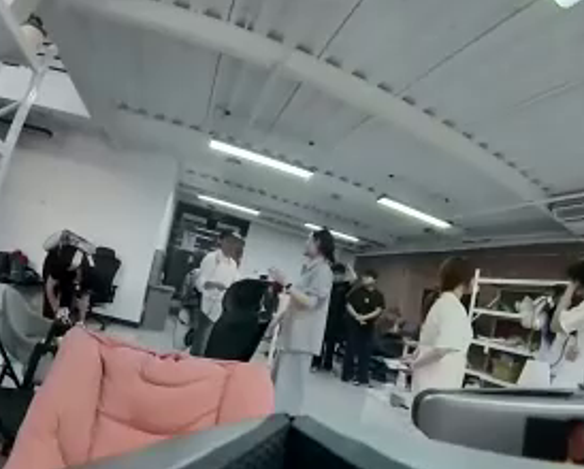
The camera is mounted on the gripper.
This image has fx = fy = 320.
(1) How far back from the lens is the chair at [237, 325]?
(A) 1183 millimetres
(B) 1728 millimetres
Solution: A
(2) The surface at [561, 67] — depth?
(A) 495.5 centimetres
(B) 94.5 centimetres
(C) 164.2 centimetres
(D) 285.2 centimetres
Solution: C
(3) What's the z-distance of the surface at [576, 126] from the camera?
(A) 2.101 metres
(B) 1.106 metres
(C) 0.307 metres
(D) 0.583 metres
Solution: A
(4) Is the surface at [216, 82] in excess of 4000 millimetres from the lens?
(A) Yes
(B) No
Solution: B
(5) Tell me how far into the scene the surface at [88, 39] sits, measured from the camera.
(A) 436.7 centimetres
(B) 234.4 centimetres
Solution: B
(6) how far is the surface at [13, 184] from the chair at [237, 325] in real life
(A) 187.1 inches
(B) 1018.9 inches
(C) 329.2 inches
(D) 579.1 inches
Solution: A
